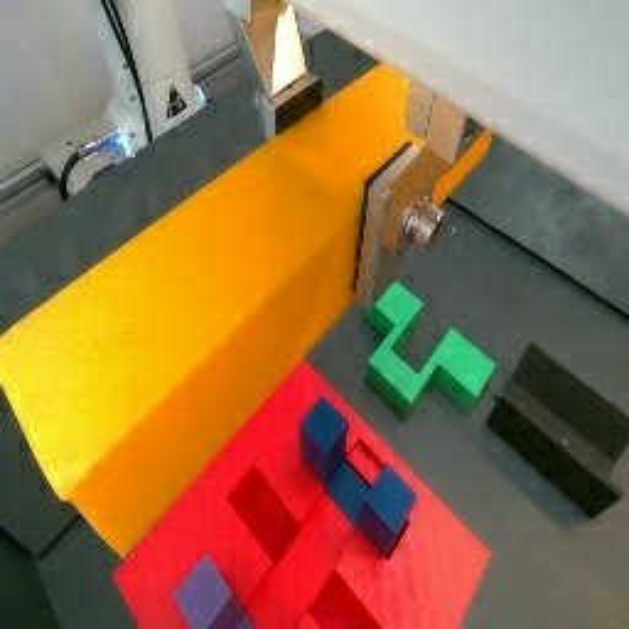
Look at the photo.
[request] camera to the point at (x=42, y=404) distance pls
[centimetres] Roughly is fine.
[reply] approximately 9 cm
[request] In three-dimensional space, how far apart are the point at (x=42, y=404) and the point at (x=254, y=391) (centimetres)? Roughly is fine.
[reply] approximately 6 cm
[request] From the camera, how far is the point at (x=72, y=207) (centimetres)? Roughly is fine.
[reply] approximately 40 cm
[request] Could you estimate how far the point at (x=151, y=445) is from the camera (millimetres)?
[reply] approximately 93 mm
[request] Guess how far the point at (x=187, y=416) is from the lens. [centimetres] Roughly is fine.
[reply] approximately 10 cm
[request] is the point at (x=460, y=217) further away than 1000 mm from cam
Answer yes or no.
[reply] no
